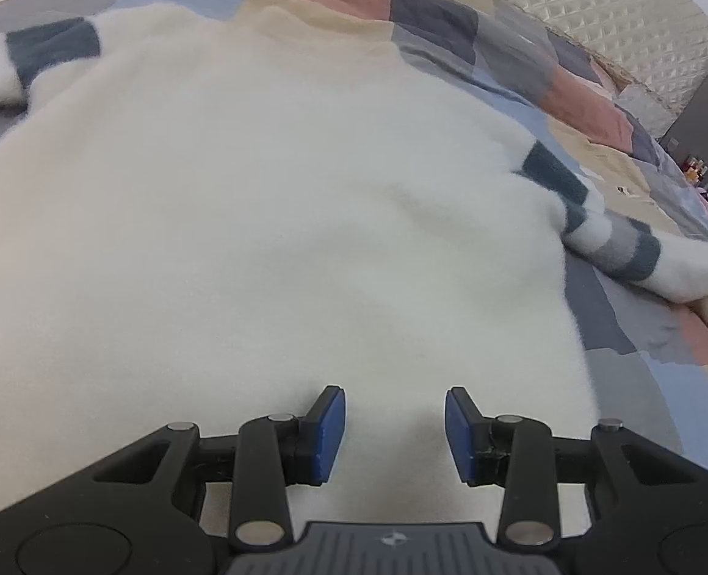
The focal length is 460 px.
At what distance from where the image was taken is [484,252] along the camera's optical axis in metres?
0.28

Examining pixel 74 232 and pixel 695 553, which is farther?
pixel 74 232

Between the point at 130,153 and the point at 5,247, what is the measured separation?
0.10 meters

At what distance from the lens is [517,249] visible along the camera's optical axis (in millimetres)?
296

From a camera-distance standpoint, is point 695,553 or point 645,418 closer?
point 695,553

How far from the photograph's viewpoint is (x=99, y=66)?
276 mm

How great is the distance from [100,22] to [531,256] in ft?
1.39

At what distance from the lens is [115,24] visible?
33.3cm

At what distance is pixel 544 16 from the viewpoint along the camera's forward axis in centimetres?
95.8

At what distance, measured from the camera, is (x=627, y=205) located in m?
0.64

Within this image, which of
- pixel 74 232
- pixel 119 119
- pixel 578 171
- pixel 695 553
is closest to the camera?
pixel 695 553

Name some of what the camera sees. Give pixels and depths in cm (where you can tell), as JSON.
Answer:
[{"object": "bed", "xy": [629, 335], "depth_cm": 34.7}, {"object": "white sweater", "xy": [251, 249]}]

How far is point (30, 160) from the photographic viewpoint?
202 millimetres

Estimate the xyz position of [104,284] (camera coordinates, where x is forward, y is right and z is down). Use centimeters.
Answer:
(17.0, -10.2, -0.2)

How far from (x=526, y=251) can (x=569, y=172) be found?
0.855 ft

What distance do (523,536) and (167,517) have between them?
2.19 inches

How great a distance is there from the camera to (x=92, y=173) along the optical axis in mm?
219

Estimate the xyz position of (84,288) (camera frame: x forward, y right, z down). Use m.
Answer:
(0.166, -0.110, 0.000)
